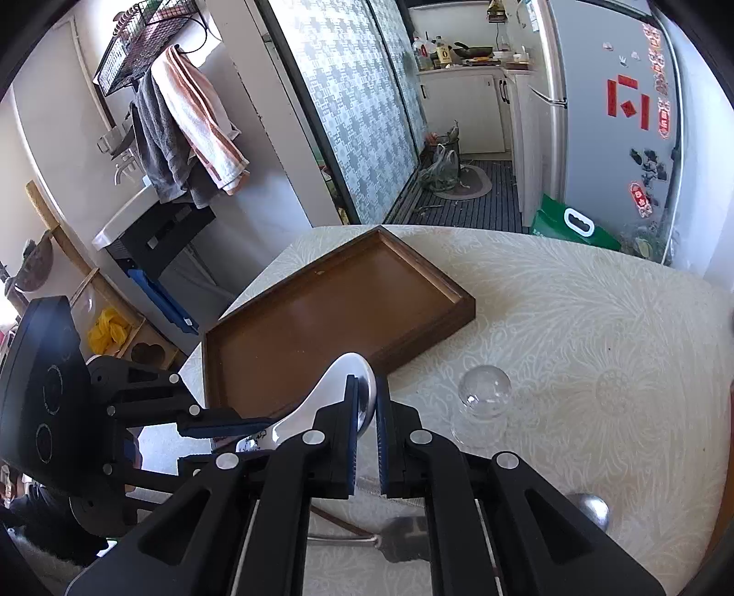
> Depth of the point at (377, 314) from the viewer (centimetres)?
Approx. 28.6cm.
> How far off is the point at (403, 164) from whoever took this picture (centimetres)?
Approx. 141.5cm.
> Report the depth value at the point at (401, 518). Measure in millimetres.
Approx. 162mm.
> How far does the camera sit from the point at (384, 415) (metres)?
Approx. 0.091m.
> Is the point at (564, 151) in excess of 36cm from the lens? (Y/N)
Y.
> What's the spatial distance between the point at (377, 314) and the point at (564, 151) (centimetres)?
Approx. 67.8cm.
